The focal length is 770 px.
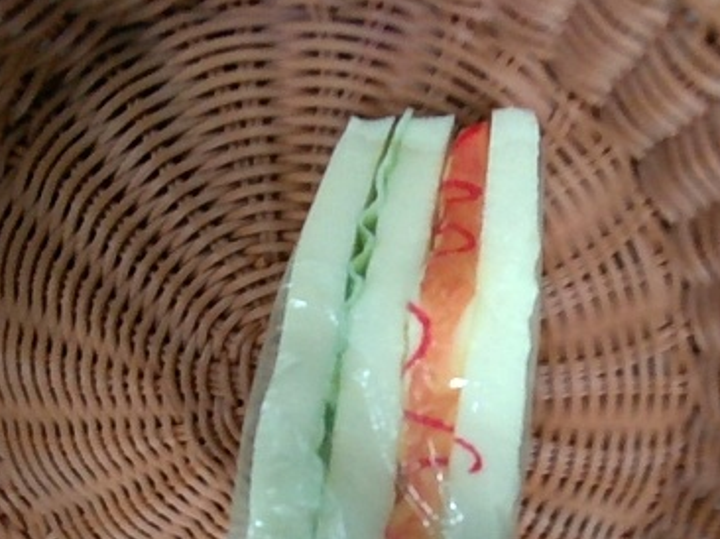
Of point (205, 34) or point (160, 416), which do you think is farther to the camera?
point (160, 416)

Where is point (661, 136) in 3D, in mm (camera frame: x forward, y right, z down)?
(180, 72, -32)

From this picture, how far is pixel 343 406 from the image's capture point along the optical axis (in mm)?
135

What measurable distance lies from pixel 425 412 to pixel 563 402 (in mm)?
89

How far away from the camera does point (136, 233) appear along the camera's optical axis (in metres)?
0.23

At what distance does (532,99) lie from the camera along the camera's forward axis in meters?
0.20

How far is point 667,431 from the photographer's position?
0.673 ft

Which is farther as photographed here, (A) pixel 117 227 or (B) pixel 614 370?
(A) pixel 117 227

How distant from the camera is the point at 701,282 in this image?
18.9 cm

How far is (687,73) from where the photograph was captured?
16.5 centimetres

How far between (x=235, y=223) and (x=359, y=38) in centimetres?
6.1

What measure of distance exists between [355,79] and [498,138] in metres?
0.06

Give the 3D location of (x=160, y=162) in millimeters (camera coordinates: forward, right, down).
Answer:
(220, -55, -29)

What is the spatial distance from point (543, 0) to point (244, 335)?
121 millimetres

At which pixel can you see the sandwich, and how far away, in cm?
[390,453], 13.1 cm

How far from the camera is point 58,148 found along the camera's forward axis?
0.22 metres

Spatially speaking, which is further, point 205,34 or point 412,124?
point 205,34

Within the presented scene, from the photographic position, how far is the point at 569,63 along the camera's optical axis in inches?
7.31
